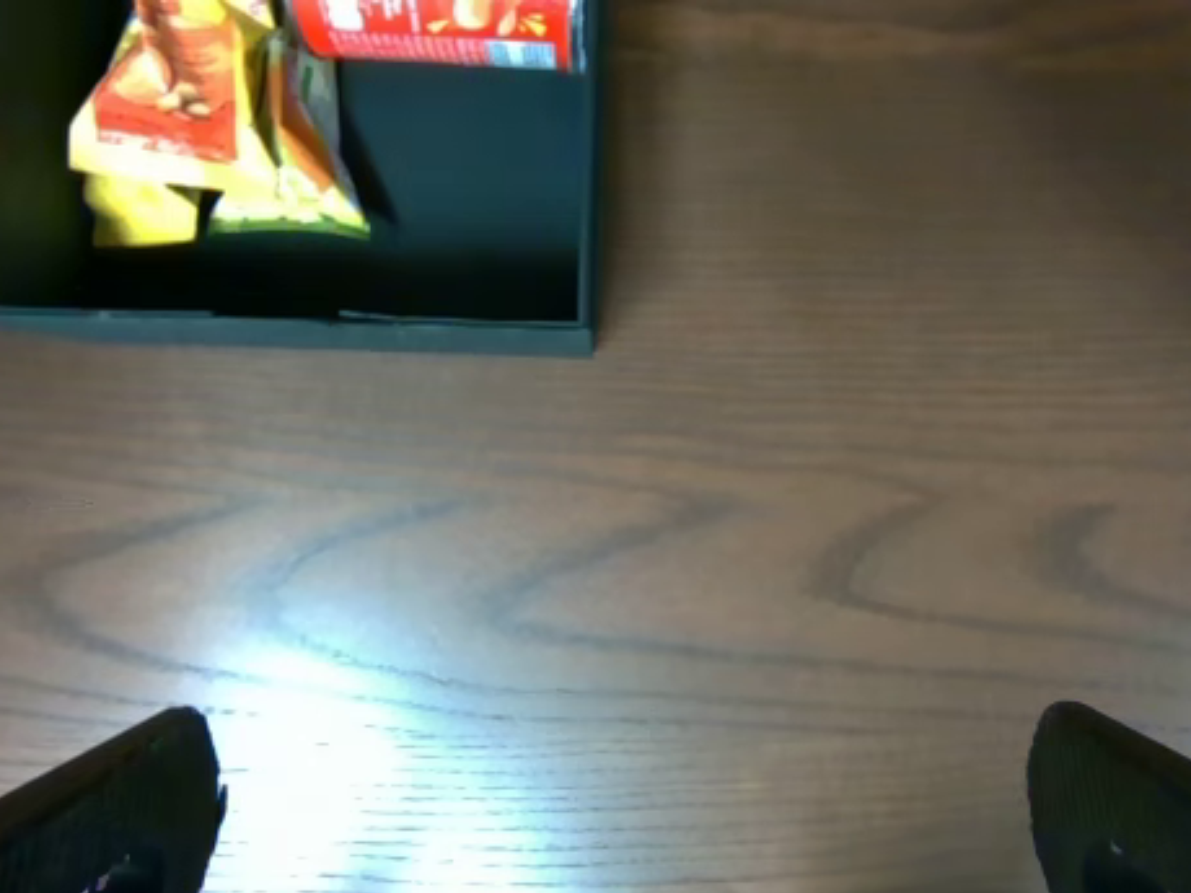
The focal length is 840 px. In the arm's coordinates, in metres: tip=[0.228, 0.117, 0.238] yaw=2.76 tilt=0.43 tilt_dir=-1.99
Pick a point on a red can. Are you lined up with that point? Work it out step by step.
Red can: pixel (387, 37)
Going straight down, the gripper lands at: (605, 551)
Offset right in the image: about -0.077 m
Offset up in the image: about 0.184 m
Image right, in the arm's axes = (cos(yaw), sin(yaw)) = (cos(2.76), sin(2.76)) = (-0.928, 0.372)
Image up, in the arm's axes = (-sin(yaw), cos(yaw)) = (-0.372, -0.928)
Move = offset right * image right + offset up * image up = -0.077 * (-0.928, 0.372) + 0.184 * (-0.372, -0.928) = (0.003, -0.199) m
Target = tip + move = (0.228, 0.117) + (0.003, -0.199) = (0.231, -0.082) m
Length of the move = sqrt(0.003^2 + (-0.199)^2) = 0.199 m
Lined up (within 0.02 m)? 0.199 >= 0.02, so no
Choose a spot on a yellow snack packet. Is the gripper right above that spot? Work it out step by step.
Yellow snack packet: pixel (143, 210)
Going straight down, the gripper lands at: (605, 551)
Offset right in the image: about -0.168 m
Offset up in the image: about 0.126 m
Image right, in the arm's axes = (cos(yaw), sin(yaw)) = (cos(2.76), sin(2.76)) = (-0.928, 0.372)
Image up, in the arm's axes = (-sin(yaw), cos(yaw)) = (-0.372, -0.928)
Move = offset right * image right + offset up * image up = -0.168 * (-0.928, 0.372) + 0.126 * (-0.372, -0.928) = (0.109, -0.179) m
Target = tip + move = (0.228, 0.117) + (0.109, -0.179) = (0.337, -0.062) m
Length of the move = sqrt(0.109^2 + (-0.179)^2) = 0.210 m
Lined up (within 0.02 m)? 0.210 >= 0.02, so no
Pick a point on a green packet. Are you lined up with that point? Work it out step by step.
Green packet: pixel (311, 205)
Going straight down, the gripper lands at: (605, 551)
Offset right in the image: about -0.110 m
Offset up in the image: about 0.131 m
Image right, in the arm's axes = (cos(yaw), sin(yaw)) = (cos(2.76), sin(2.76)) = (-0.928, 0.372)
Image up, in the arm's axes = (-sin(yaw), cos(yaw)) = (-0.372, -0.928)
Move = offset right * image right + offset up * image up = -0.110 * (-0.928, 0.372) + 0.131 * (-0.372, -0.928) = (0.053, -0.162) m
Target = tip + move = (0.228, 0.117) + (0.053, -0.162) = (0.281, -0.045) m
Length of the move = sqrt(0.053^2 + (-0.162)^2) = 0.170 m
Lined up (within 0.02 m)? 0.170 >= 0.02, so no
